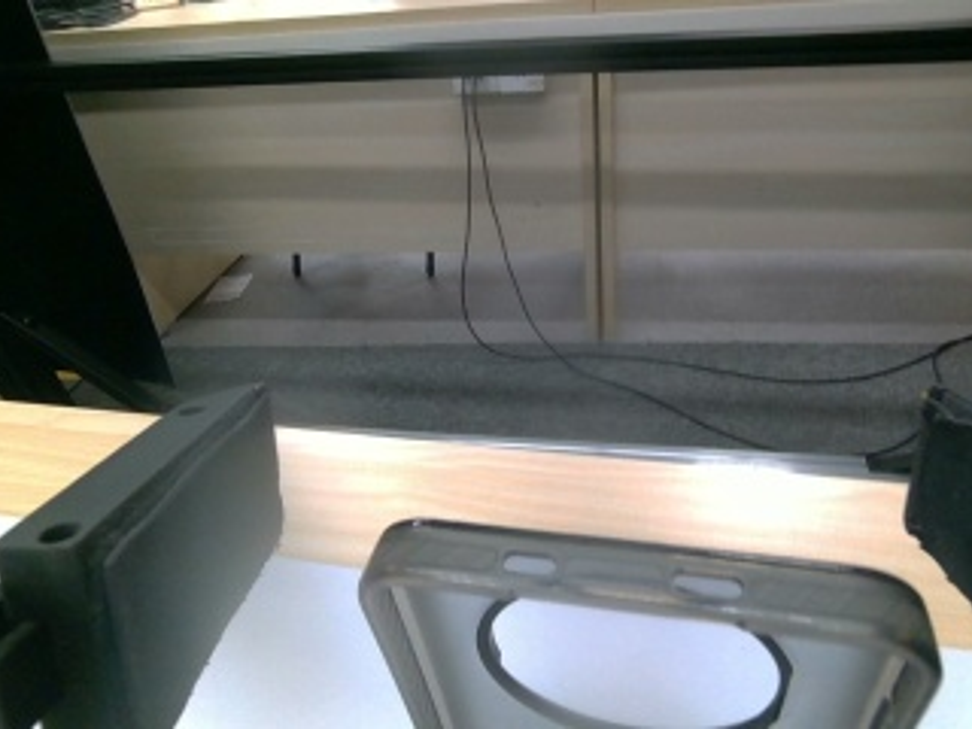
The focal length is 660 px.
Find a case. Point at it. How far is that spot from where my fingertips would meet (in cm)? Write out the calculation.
Where the fingertips would meet: at (582, 400), depth ~ 11.2 cm
Case: at (827, 624), depth ~ 8.3 cm
Forward = object depth - fingertip depth = 8.3 - 11.2 = -2.9 cm
Right of the fingertips ~ 2.9 cm
Down from the fingertips ~ 2.7 cm
Straight-line distance = sqrt(forward**2 + right**2 + down**2) = sqrt((-2.9)**2 + 2.9**2 + 2.7**2) = 4.9 cm
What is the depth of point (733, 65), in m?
0.802
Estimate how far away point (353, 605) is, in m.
0.279
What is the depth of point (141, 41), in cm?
119.7
